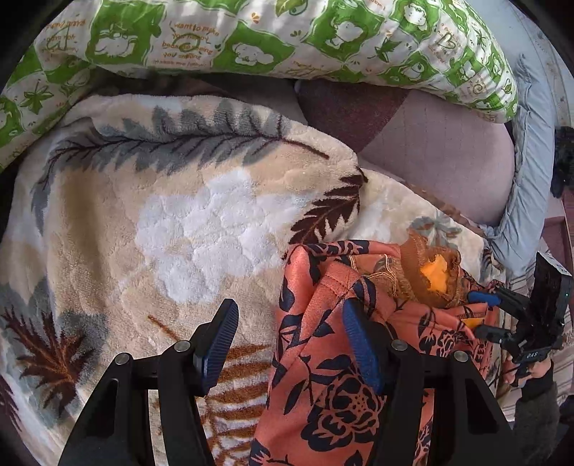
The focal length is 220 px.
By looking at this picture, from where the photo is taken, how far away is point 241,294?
6.13 inches

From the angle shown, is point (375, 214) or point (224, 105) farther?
point (375, 214)

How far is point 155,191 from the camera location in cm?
13.7

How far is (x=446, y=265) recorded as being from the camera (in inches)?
10.23

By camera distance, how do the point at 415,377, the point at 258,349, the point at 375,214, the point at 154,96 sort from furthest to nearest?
the point at 375,214 → the point at 258,349 → the point at 154,96 → the point at 415,377

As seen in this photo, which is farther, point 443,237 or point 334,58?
point 443,237

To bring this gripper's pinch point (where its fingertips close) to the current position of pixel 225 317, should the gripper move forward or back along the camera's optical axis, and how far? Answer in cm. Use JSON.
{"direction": "back", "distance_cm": 3.5}

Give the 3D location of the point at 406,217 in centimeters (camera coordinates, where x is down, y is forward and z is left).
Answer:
(-3.4, 25.8, -15.3)

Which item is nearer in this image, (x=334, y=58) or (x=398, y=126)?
(x=334, y=58)

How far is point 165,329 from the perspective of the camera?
12.6 centimetres

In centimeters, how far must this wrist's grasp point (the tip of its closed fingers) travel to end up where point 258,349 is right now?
5.2

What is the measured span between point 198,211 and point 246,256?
0.159 ft

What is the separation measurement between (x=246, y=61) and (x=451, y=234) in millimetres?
383

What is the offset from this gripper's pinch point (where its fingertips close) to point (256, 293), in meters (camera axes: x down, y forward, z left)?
(0.002, 0.030, 0.023)

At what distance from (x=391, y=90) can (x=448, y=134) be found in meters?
0.122

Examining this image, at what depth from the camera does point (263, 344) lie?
0.502 ft

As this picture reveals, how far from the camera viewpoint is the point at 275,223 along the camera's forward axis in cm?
17.8

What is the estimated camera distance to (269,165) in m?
0.162

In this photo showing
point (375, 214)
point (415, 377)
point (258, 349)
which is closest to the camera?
point (415, 377)

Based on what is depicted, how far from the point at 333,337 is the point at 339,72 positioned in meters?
0.180

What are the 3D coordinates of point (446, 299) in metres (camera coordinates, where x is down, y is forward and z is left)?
(0.077, 0.244, -0.219)

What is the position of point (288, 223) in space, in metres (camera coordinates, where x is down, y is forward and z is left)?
(-0.016, 0.182, -0.001)

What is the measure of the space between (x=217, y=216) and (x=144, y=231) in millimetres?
56

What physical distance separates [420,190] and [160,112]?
37.4 centimetres

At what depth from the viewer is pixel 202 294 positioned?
0.470 ft

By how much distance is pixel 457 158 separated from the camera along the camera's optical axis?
27.1 centimetres

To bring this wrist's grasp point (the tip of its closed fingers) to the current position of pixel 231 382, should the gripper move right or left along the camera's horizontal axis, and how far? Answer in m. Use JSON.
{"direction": "left", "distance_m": 0.041}
